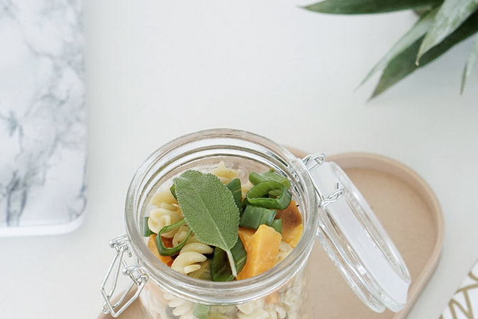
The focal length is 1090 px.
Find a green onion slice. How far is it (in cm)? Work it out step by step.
Pixel: (224, 264)
Edges: (212, 279), (243, 244)
Size in the image = sqrt((243 - 212)^2 + (279 - 244)^2) = 47 px
Real size: about 2.3 cm
Depth = focal length * real size / size in the image = 1090 * 2.3 / 47 = 53.3 cm
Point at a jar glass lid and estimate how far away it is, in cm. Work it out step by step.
Pixel: (357, 239)
Edges: (312, 155), (396, 310)
Size in the image = sqrt((396 - 312)^2 + (310 - 155)^2) = 176 px
Real size: about 9.4 cm
Depth = focal length * real size / size in the image = 1090 * 9.4 / 176 = 58.2 cm
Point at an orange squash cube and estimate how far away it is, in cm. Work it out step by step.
Pixel: (261, 252)
Edges: (247, 278), (273, 227)
Size in the image = sqrt((273 - 247)^2 + (278 - 227)^2) = 57 px
Real size: about 2.8 cm
Depth = focal length * real size / size in the image = 1090 * 2.8 / 57 = 53.5 cm
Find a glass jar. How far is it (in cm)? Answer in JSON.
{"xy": [254, 312], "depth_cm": 54.1}
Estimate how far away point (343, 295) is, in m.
0.673
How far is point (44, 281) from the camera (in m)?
0.687
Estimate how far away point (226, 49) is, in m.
0.799
